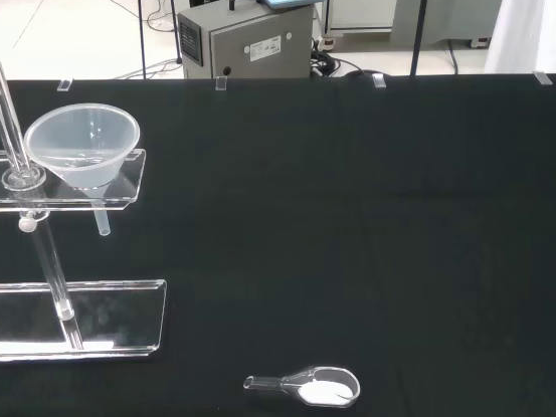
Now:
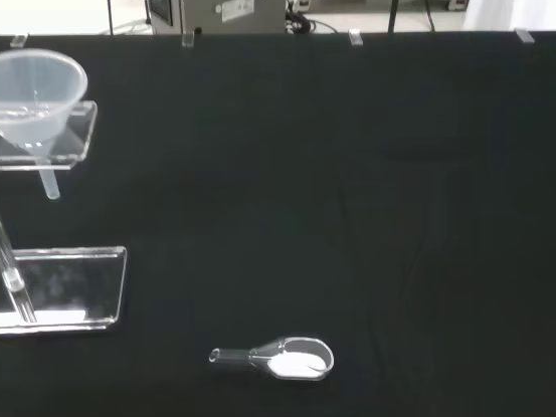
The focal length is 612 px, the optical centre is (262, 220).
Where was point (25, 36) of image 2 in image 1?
[70, 81]
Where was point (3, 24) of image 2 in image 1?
[41, 64]
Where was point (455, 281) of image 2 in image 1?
[477, 315]
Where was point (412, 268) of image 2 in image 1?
[435, 302]
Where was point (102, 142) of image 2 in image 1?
[146, 182]
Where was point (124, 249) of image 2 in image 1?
[164, 282]
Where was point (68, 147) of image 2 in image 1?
[122, 190]
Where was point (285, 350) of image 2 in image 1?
[314, 378]
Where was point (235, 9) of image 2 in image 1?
[263, 49]
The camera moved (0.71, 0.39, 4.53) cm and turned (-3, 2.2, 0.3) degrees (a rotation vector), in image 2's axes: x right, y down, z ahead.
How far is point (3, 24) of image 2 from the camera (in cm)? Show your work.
In image 1: (41, 64)
Lens distortion: small
Corrected for the turn = (41, 64) rotated by (3, -2.2, -0.3) degrees = (10, 28)
Disparity in x = 10 - 3 = 7 px, too small to triangulate
Estimated depth ~ 259.6 cm
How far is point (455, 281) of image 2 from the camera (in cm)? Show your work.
In image 1: (477, 315)
Lens distortion: small
Corrected for the turn = (477, 315) rotated by (3, -2.2, -0.3) degrees = (450, 280)
Disparity in x = 450 - 455 = -5 px, too small to triangulate
Estimated depth ~ 61.3 cm
